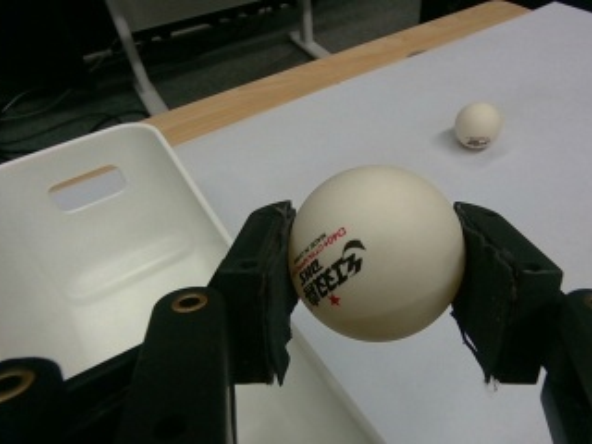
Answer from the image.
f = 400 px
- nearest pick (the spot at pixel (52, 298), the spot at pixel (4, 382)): the spot at pixel (4, 382)
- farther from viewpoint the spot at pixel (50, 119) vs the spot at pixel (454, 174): the spot at pixel (50, 119)
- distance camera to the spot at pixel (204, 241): 29.4 centimetres
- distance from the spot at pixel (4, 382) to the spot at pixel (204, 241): 23.8 centimetres
